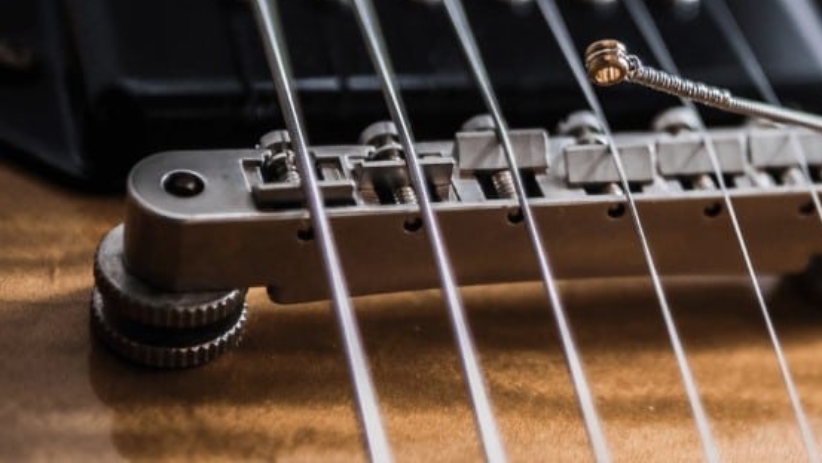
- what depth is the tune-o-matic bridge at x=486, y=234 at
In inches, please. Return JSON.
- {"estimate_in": 8.6}
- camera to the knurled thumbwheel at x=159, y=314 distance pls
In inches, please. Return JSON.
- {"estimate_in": 8.2}
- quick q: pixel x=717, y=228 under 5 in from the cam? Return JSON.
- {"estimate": false}
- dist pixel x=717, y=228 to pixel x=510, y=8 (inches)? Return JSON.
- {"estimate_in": 1.8}
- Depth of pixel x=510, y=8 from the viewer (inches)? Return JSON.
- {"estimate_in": 10.1}
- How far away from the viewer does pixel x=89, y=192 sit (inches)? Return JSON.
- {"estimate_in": 9.1}
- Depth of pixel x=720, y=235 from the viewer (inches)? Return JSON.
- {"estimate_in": 9.0}
